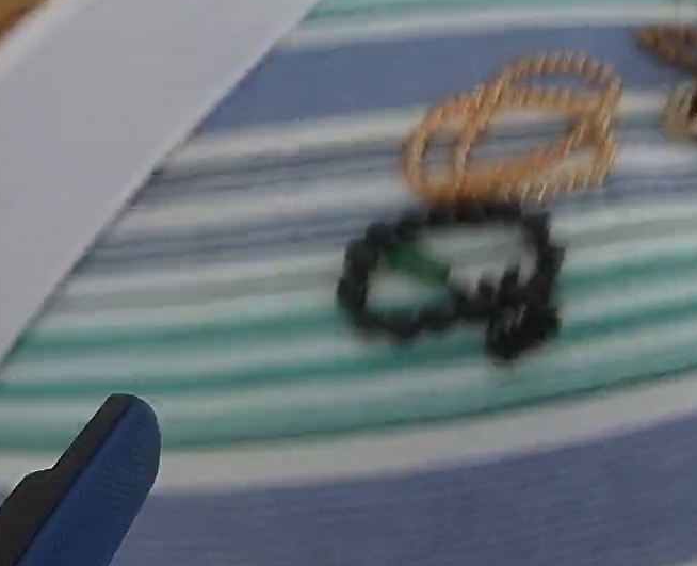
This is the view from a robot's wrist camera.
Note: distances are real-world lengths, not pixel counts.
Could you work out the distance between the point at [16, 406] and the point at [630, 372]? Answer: Around 24.1 centimetres
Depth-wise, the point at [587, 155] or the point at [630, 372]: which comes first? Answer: The point at [630, 372]
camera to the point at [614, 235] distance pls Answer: Around 25.1 centimetres
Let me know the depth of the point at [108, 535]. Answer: Around 9.2 centimetres
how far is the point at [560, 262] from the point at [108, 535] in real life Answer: Around 20.0 centimetres
